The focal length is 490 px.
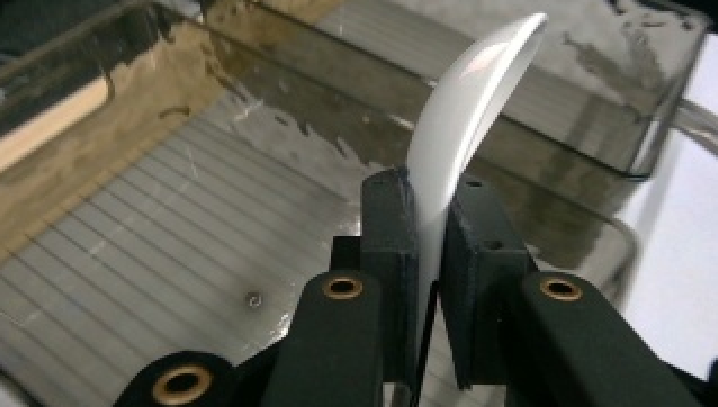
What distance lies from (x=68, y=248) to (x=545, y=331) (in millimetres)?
262

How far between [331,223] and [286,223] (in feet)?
0.08

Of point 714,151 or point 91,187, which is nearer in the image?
point 91,187

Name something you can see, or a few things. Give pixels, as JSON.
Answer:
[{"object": "white spoon", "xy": [471, 113]}]

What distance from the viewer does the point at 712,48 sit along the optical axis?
0.38 m

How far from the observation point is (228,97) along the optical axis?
308 millimetres

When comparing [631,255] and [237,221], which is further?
[237,221]

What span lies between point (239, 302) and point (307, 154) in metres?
0.09

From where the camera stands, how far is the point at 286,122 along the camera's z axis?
0.28 m

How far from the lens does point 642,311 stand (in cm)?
24.3

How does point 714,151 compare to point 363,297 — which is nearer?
point 363,297

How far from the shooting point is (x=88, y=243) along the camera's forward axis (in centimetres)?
25.9

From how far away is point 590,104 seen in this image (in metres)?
0.33

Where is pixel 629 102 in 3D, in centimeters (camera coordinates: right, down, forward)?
(19.0, -7.1, 33.1)

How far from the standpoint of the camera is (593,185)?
0.659ft

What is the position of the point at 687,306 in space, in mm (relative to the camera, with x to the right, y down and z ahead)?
(169, 53, 245)

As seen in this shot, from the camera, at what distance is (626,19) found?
0.957 feet

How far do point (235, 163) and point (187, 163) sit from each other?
2.8 cm
